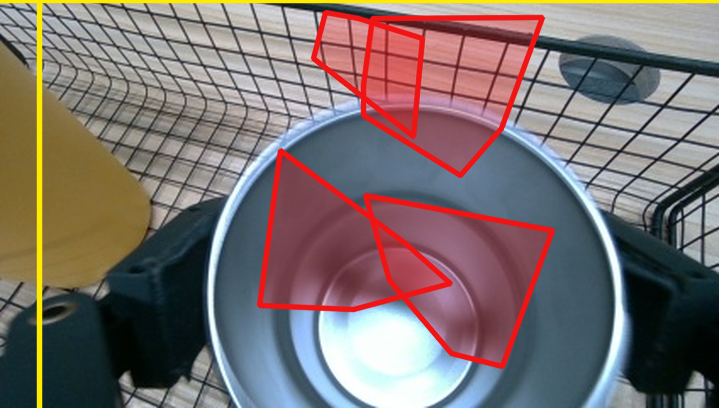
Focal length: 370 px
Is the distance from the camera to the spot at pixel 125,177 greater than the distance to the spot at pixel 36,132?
Yes
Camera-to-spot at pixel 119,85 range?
Approximately 8.6 in
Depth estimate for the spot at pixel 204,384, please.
Approximately 5.7 in
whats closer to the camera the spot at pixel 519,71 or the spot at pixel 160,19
The spot at pixel 519,71
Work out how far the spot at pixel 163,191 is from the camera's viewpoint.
Approximately 7.3 in
